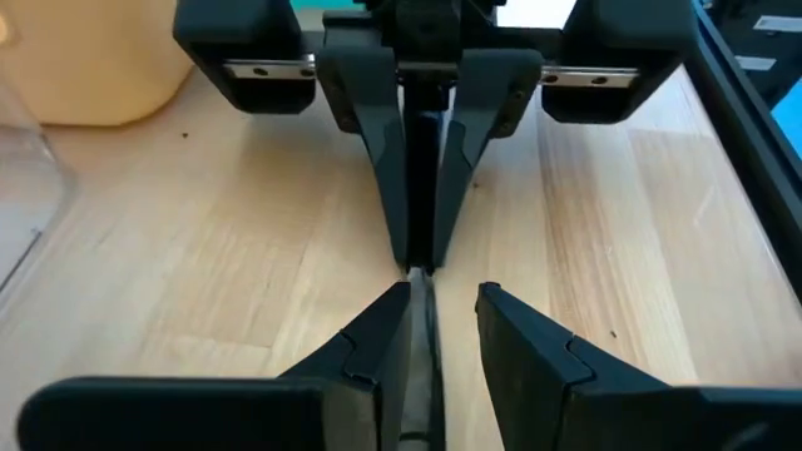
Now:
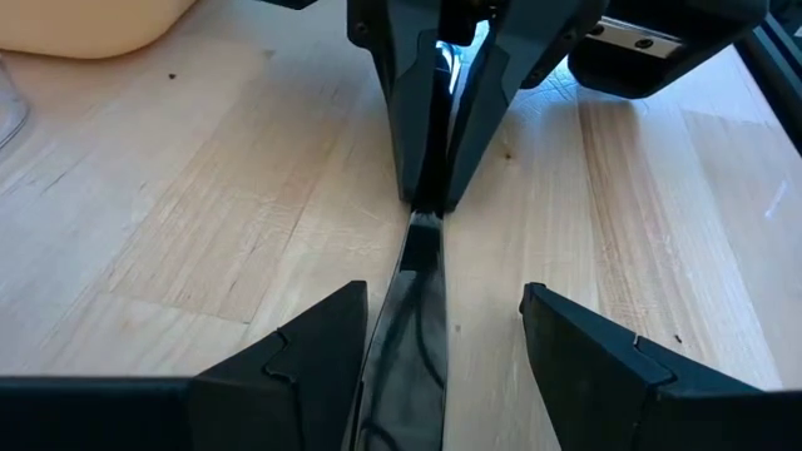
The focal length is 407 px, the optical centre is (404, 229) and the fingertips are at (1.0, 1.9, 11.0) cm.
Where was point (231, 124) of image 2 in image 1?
[238, 177]
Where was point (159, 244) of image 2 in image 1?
[192, 286]
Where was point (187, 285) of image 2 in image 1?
[218, 319]
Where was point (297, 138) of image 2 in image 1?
[295, 185]
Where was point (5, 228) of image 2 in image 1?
[71, 281]
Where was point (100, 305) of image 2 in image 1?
[153, 340]
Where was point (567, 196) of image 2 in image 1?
[526, 216]
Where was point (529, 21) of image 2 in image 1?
[477, 94]
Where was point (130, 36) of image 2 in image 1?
[146, 101]
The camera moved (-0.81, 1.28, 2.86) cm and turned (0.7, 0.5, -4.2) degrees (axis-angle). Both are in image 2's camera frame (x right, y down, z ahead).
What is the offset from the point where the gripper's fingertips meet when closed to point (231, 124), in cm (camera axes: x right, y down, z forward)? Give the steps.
Match in image 1: (238, 177)
Lens distortion: small
Corrected for the turn = (238, 177) rotated by (-0.7, -0.5, 4.2) degrees = (238, 170)
Disparity in y = 170 - 124 = 46 px
Pixels from centre = 170 - 229 = -59 px
Depth = (focal length * move down - pixels from centre * move ahead) / disparity = (407 * 1.28 - (-59) * 2.86) / 46 = (520.96 - (-168.74)) / 46 = 689.7 / 46 = 15.0 cm
Right of the camera = (x - centre x) * depth / focal length = (231 - 404) * 15.0 / 407 = -6.4 cm
Down from the camera = (y - centre y) * depth / focal length = (124 - 229) * 15.0 / 407 = -3.9 cm
Offset = (right, down, depth) - fingertips = (-6.4, -3.9, 15.0) - (1.0, 1.9, 11.0) = (-7.4, -5.8, 4.0) cm
If I closed now, would that point be between the fingertips? no
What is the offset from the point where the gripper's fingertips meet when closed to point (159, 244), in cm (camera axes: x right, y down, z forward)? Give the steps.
Match in image 1: (192, 286)
Lens distortion: small
Corrected for the turn = (192, 286) rotated by (-0.7, -0.5, 4.2) degrees = (183, 275)
Disparity in y = 275 - 244 = 31 px
Pixels from centre = 275 - 229 = 46 px
Depth = (focal length * move down - pixels from centre * move ahead) / disparity = (407 * 1.28 - 46 * 2.86) / 31 = (520.96 - 131.56) / 31 = 389.4 / 31 = 12.6 cm
Right of the camera = (x - centre x) * depth / focal length = (159 - 404) * 12.6 / 407 = -7.6 cm
Down from the camera = (y - centre y) * depth / focal length = (244 - 229) * 12.6 / 407 = 0.5 cm
Offset = (right, down, depth) - fingertips = (-7.6, 0.5, 12.6) - (1.0, 1.9, 11.0) = (-8.6, -1.4, 1.6) cm
If I closed now, would that point be between the fingertips? no
